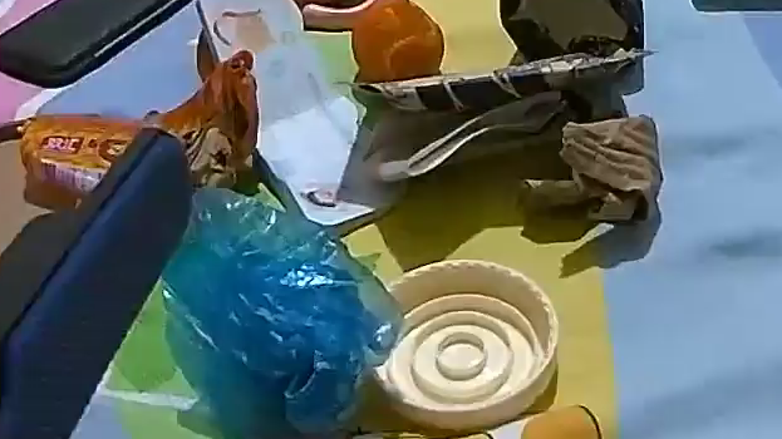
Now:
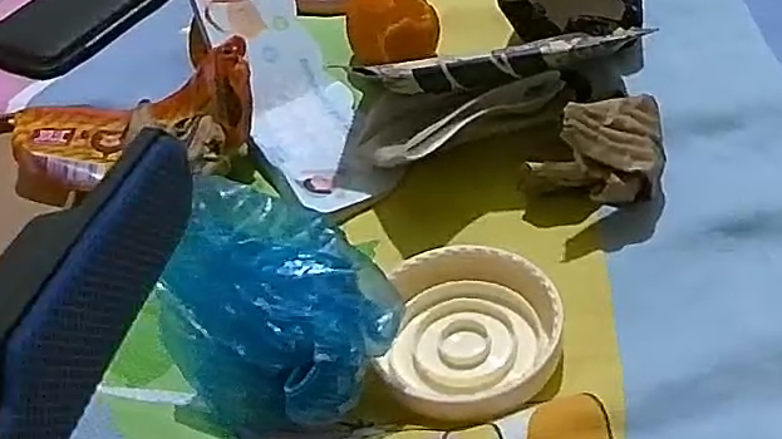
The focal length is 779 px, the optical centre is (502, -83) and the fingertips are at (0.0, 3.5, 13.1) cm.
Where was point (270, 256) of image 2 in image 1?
[274, 267]
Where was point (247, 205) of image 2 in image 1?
[253, 217]
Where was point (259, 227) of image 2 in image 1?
[264, 239]
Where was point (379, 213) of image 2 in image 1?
[381, 227]
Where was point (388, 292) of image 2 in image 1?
[388, 304]
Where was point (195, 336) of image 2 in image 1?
[201, 344]
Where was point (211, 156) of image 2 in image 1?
[217, 167]
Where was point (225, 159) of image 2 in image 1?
[231, 171]
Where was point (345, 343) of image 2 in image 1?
[345, 352]
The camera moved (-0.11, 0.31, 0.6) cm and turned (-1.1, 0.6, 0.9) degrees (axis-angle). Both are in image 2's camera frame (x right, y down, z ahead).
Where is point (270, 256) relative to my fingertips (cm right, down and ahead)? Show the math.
Same point in image 1: (274, 267)
Lens distortion: too large to triangulate
Depth ≈ 18.0 cm
Right of the camera ≈ -6.0 cm
Down from the camera ≈ 8.7 cm
Offset = (right, down, depth) − fingertips = (-6.0, 8.7, 18.0) − (0.0, 3.5, 13.1) = (-6.0, 5.2, 4.9) cm
Between the fingers? no
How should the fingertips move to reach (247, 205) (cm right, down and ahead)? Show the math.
Same point in image 1: (253, 217)
Lens distortion: too large to triangulate
Depth ≈ 18.7 cm
Right of the camera ≈ -6.7 cm
Down from the camera ≈ 7.6 cm
Offset = (right, down, depth) − fingertips = (-6.7, 7.6, 18.7) − (0.0, 3.5, 13.1) = (-6.7, 4.1, 5.6) cm
Between the fingers? no
